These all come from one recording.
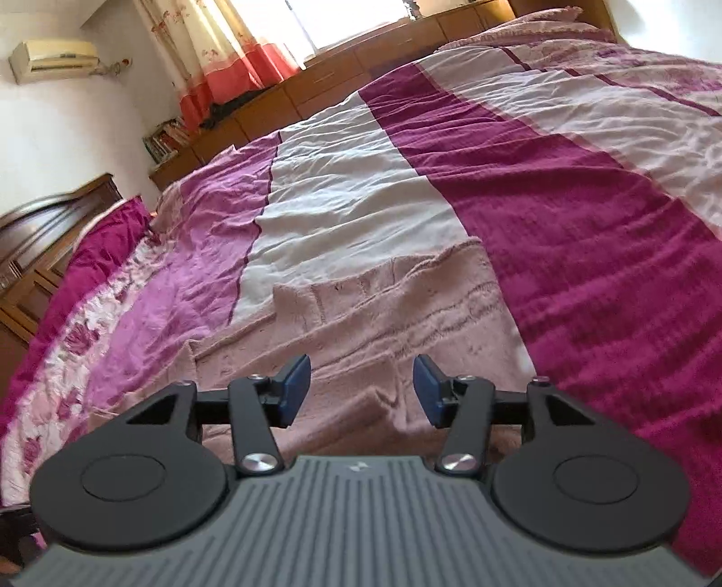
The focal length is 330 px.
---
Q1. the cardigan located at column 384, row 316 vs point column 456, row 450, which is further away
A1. the cardigan located at column 384, row 316

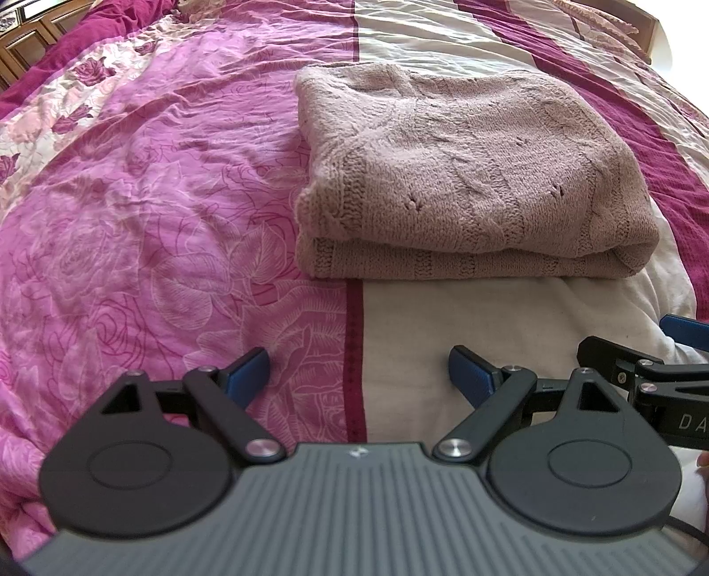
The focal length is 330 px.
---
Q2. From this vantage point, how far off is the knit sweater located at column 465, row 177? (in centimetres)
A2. about 15.1 centimeters

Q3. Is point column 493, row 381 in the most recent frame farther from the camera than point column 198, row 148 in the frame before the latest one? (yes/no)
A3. no

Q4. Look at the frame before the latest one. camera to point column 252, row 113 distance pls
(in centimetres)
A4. about 199.0 centimeters

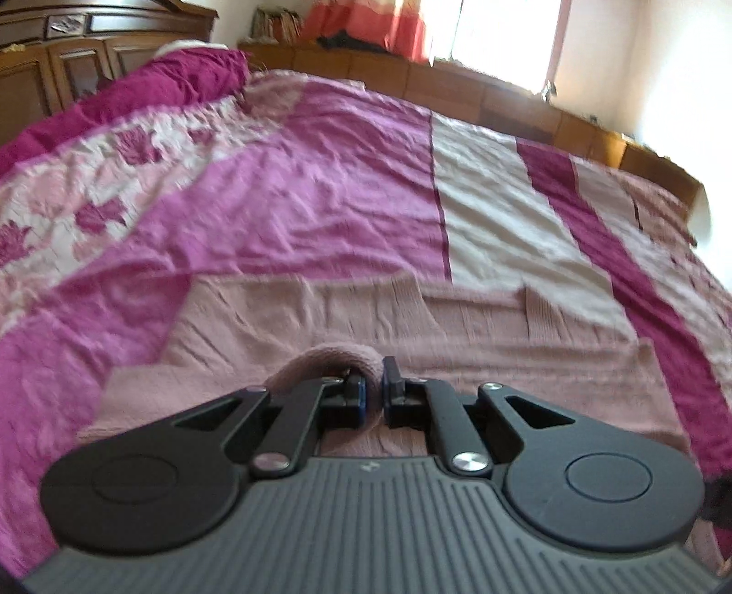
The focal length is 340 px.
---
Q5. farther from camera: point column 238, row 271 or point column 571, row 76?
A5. point column 571, row 76

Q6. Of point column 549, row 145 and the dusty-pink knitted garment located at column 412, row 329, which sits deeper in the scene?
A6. point column 549, row 145

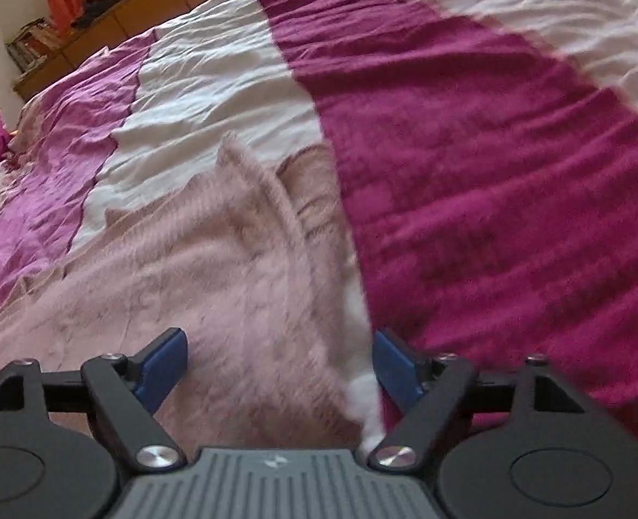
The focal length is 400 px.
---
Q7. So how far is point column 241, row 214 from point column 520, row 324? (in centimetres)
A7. about 16.5 centimeters

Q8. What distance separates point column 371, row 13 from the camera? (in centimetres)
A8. about 43.0 centimeters

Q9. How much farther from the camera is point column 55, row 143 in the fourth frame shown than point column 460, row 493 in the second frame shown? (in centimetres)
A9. 70.1 centimeters

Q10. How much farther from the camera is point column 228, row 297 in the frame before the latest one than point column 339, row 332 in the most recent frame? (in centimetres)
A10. 11.8 centimeters

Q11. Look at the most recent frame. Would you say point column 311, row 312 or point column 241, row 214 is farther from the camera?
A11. point column 241, row 214

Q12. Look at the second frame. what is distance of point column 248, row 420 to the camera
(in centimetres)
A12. about 6.9 centimeters

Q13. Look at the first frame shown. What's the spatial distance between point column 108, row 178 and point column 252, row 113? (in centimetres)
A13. about 105.0 centimeters

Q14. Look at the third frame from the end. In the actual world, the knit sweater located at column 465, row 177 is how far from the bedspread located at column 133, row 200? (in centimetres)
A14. about 23.5 centimeters

